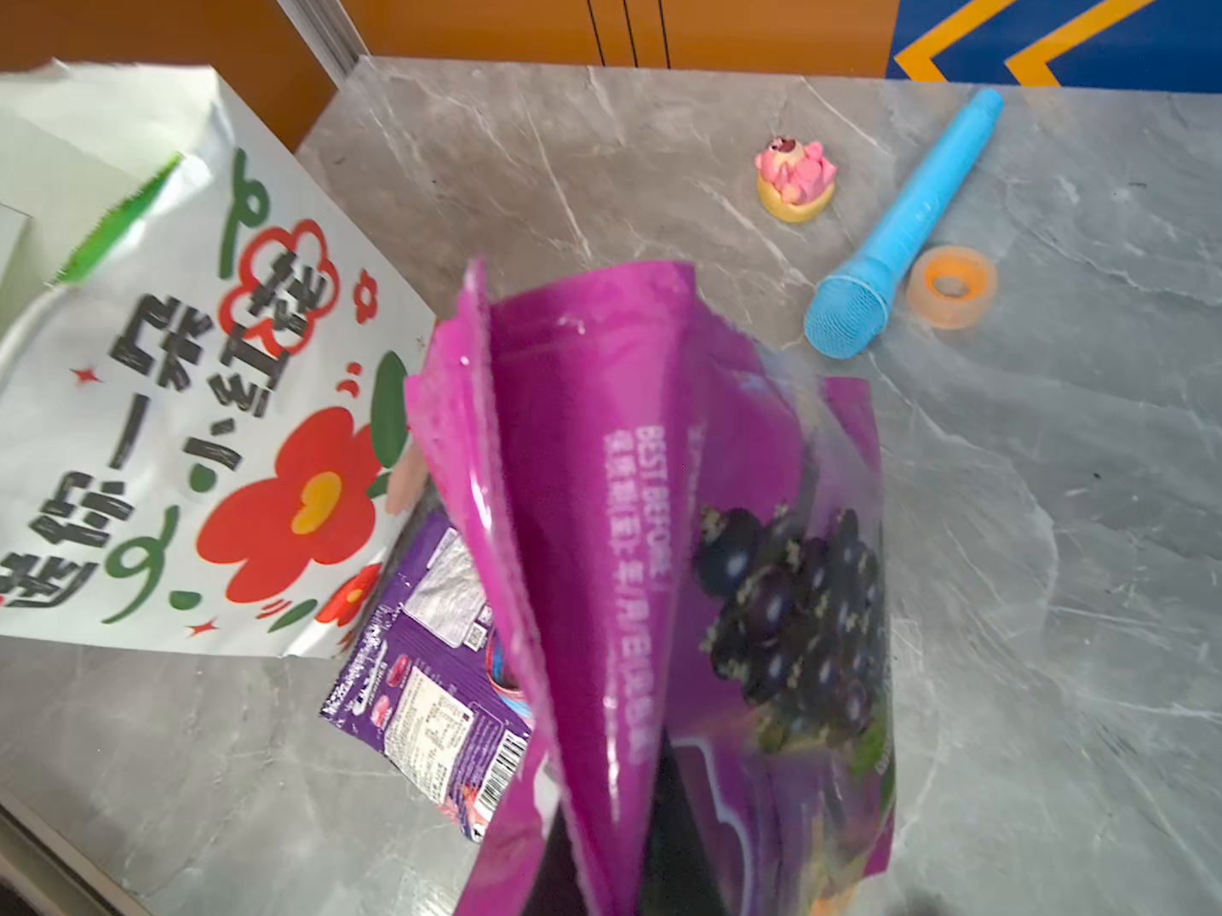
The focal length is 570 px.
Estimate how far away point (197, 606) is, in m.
0.252
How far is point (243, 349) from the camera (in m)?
0.224
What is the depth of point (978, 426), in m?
0.352
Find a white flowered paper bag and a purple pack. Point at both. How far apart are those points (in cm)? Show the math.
White flowered paper bag: pixel (156, 490), depth ~ 21.3 cm
Purple pack: pixel (422, 696), depth ~ 32.8 cm
Difference across the image ~ 13.8 cm
Depth difference = 32.8 - 21.3 = 11.5 cm
Distance = sqrt(difference across the image**2 + depth difference**2) = sqrt(13.8**2 + 11.5**2) = 18.0 cm
